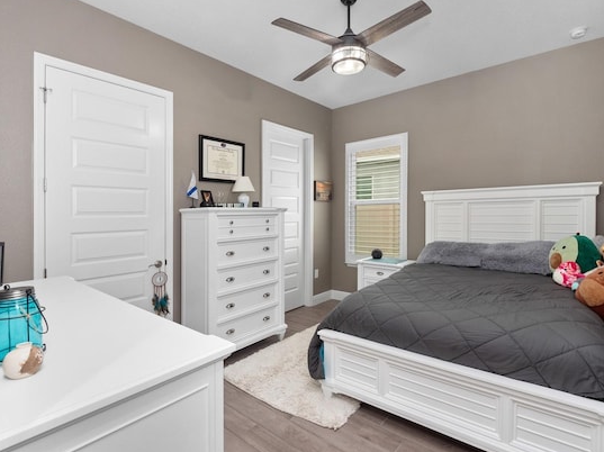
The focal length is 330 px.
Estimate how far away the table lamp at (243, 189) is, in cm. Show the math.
Edges: (248, 176), (238, 202)
True size ≈ 26.7 cm
Apparent size = √((248 − 238)² + (202 − 176)²) = 28 px
Depth = focal length × true size ÷ apparent size = 330 × 26.7 ÷ 28 = 314.7 cm
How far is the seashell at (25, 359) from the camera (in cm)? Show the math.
Edges: (2, 361), (43, 361)
True size ≈ 9.4 cm
Apparent size = 43 − 2 = 41 px
Depth = focal length × true size ÷ apparent size = 330 × 9.4 ÷ 41 = 75.7 cm
